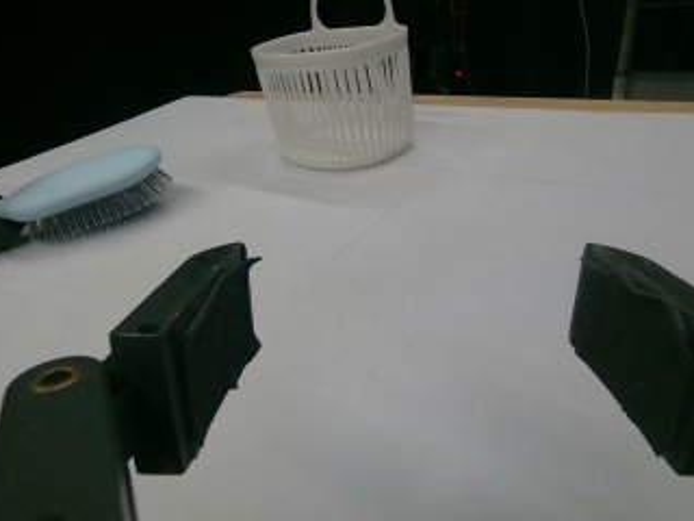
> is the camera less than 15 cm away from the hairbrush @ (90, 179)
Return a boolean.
false
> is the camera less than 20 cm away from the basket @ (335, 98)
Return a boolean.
false
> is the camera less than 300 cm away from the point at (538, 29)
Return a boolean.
true
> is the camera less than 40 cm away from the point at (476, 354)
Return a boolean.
true
